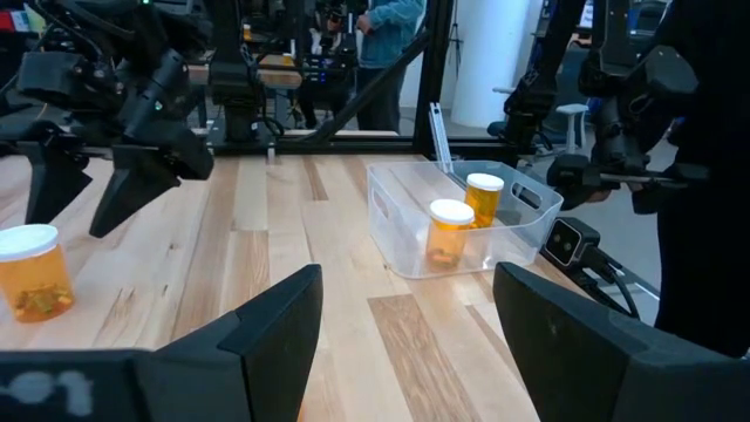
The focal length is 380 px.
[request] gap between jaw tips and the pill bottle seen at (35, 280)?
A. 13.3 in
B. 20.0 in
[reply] A. 13.3 in
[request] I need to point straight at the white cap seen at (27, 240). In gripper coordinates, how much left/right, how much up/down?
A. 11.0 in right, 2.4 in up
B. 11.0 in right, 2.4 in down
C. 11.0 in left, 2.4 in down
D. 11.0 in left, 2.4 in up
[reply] C. 11.0 in left, 2.4 in down
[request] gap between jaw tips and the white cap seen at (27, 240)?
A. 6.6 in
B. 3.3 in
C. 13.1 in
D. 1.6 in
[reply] C. 13.1 in
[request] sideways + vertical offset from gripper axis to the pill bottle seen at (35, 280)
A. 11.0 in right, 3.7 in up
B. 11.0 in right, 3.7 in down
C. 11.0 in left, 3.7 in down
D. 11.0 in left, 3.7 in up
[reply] C. 11.0 in left, 3.7 in down
